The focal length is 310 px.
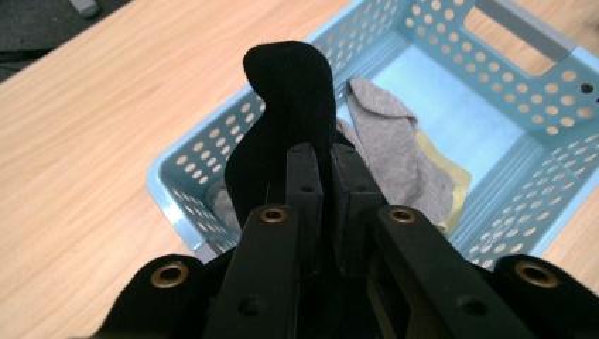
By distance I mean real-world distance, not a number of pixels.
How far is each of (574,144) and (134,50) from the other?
430 mm

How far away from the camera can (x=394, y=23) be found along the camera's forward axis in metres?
0.316

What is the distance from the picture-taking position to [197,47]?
332 millimetres

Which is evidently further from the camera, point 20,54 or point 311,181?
point 20,54

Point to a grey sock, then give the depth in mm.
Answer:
(394,149), 272 mm

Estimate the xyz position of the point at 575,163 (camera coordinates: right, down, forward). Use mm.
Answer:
(207, -5, 228)

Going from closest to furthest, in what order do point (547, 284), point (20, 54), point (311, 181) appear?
point (547, 284)
point (311, 181)
point (20, 54)

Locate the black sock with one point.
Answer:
(283, 127)

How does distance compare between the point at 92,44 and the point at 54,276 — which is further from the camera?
the point at 92,44

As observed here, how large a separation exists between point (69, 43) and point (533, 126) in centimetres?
48.7

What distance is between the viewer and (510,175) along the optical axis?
11.11 inches

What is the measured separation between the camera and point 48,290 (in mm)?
259

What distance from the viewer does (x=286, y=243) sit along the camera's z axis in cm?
6.7

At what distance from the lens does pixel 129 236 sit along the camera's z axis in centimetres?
27.2

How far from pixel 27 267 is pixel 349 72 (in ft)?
1.132

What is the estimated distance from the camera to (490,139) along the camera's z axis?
0.294 m

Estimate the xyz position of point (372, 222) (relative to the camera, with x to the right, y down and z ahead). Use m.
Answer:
(0.020, 0.015, 0.085)

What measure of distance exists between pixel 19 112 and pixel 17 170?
0.210ft

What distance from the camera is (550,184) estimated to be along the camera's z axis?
231mm
